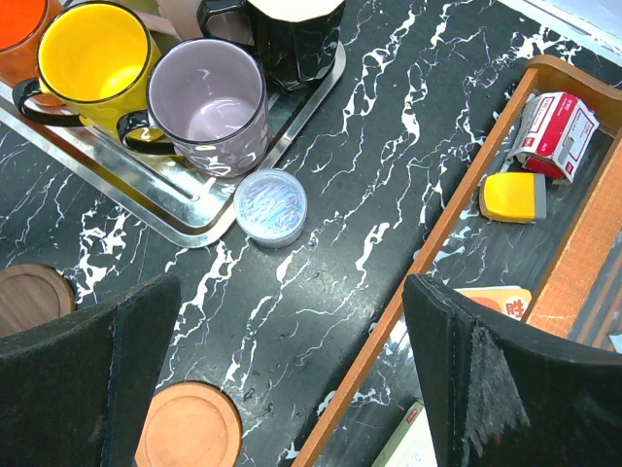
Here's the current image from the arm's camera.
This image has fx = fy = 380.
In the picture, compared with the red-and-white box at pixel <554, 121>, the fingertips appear lower.
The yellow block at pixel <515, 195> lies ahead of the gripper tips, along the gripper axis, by 160 mm.
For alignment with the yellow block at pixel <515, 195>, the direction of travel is right.
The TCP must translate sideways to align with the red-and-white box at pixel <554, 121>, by 229 mm to the right.
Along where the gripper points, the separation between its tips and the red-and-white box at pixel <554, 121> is 210 mm.
